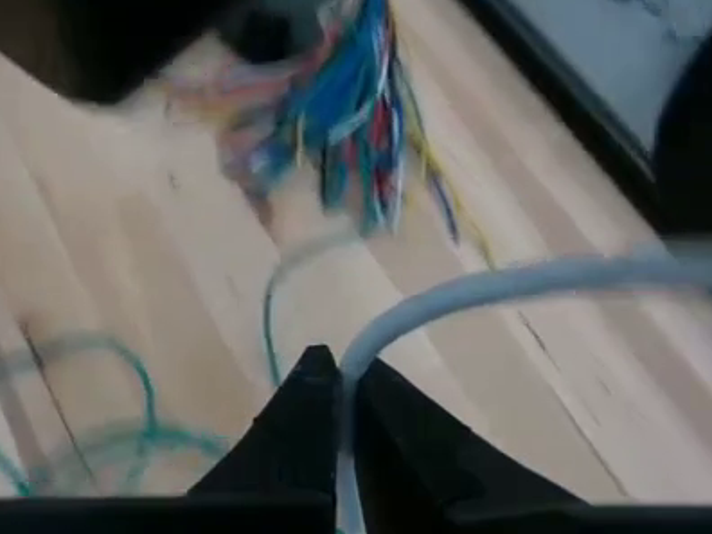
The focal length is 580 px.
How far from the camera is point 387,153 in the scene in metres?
0.302

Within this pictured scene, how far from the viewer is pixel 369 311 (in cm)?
27.2

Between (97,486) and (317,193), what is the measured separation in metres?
0.168

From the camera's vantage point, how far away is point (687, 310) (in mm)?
348

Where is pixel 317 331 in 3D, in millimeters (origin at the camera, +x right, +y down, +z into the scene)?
(-18, 29, 257)

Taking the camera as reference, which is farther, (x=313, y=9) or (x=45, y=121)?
(x=313, y=9)

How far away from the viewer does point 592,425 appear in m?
0.285

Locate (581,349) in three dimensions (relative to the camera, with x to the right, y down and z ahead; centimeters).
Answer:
(11.2, 4.2, 30.6)

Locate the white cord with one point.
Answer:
[498,286]

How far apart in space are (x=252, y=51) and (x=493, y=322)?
0.197m

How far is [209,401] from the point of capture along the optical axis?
0.739ft

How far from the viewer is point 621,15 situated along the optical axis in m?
2.107

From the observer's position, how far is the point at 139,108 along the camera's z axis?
283 mm

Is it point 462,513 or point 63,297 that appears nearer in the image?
point 462,513

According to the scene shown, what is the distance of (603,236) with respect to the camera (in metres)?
0.354

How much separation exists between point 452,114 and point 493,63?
6.9cm

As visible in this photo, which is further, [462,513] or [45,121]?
[45,121]

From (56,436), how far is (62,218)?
94 millimetres
